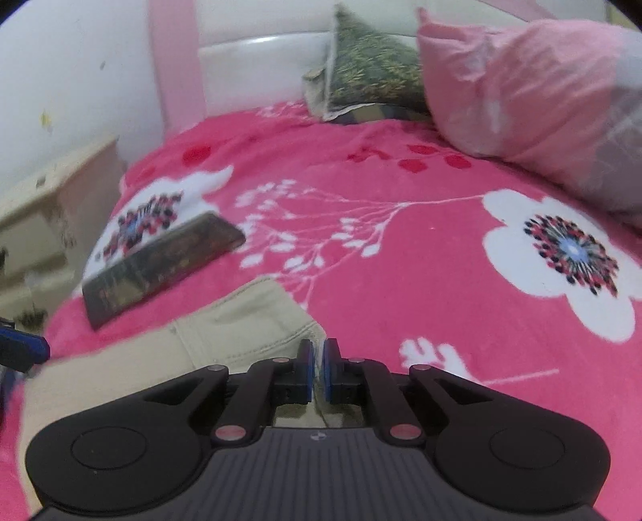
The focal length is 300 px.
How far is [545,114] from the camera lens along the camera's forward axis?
0.26 metres

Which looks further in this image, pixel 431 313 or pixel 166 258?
pixel 166 258

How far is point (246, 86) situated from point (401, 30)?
434 mm

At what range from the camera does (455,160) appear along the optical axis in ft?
1.28

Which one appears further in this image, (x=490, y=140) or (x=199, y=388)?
(x=490, y=140)

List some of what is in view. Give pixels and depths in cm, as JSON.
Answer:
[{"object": "green patterned cushion", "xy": [373, 71], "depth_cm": 45.2}, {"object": "bright pink fleece blanket", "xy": [401, 281], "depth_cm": 21.4}]

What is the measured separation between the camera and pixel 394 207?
29.3 cm

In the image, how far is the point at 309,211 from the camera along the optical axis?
0.29 m

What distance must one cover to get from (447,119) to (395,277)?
1.105 ft

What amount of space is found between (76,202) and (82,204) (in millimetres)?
23

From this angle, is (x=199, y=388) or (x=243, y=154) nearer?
(x=199, y=388)

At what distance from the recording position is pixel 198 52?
20.24 inches

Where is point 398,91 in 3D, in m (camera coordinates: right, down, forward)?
(0.147, -0.341, 0.464)

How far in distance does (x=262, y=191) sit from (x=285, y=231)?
8.8 centimetres

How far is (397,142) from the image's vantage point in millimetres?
437

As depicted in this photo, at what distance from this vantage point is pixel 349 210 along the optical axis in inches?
11.46

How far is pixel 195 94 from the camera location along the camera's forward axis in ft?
1.89

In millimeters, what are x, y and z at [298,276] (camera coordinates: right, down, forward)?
(-15, 0, 220)
